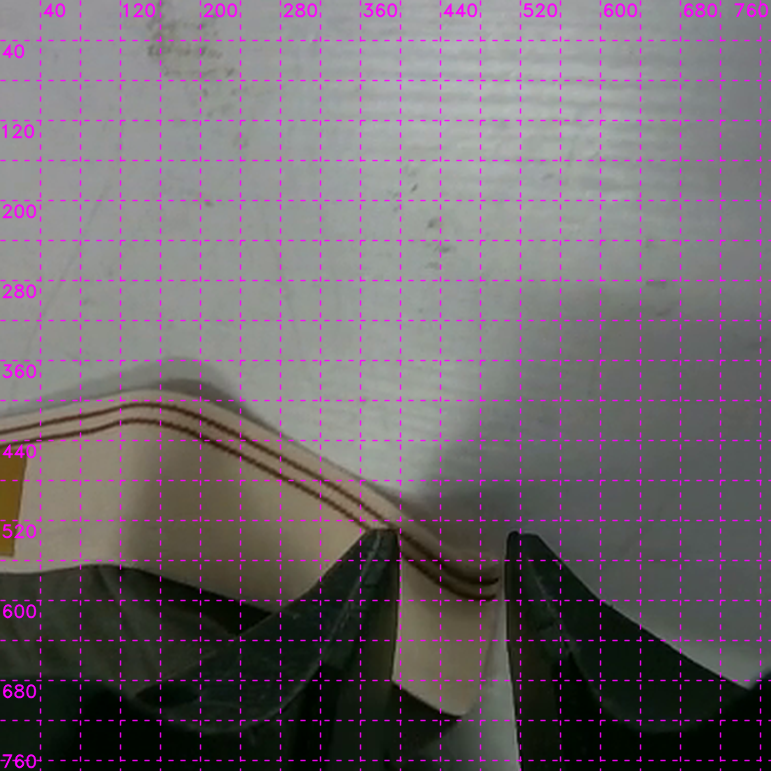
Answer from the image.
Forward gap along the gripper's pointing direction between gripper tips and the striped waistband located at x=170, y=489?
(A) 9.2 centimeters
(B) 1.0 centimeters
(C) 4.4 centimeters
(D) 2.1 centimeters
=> (D)
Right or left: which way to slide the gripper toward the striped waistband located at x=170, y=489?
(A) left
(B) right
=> (A)
